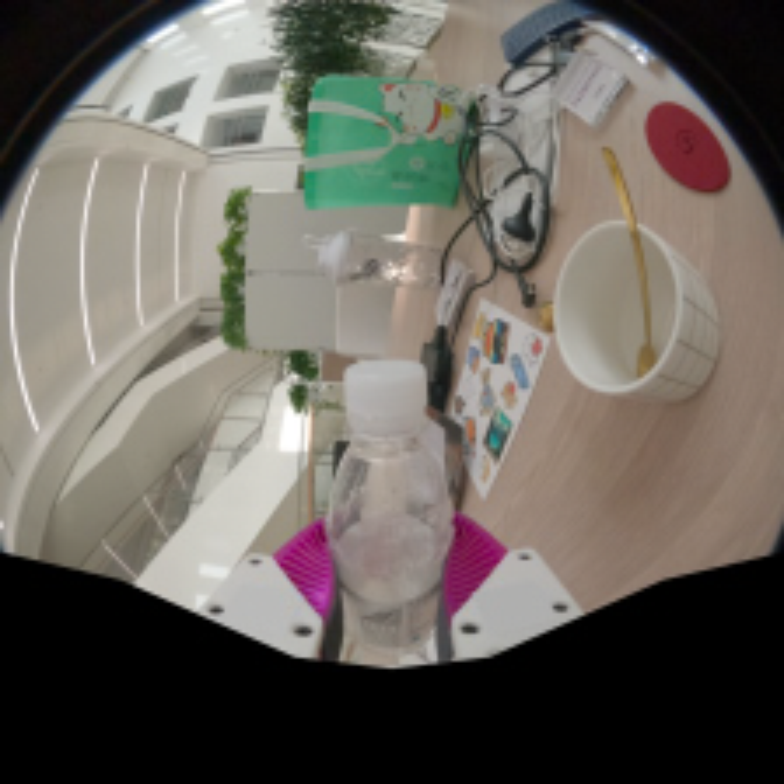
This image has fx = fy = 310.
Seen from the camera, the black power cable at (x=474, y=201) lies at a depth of 0.355m.
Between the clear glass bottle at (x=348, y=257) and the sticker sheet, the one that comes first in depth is the sticker sheet.
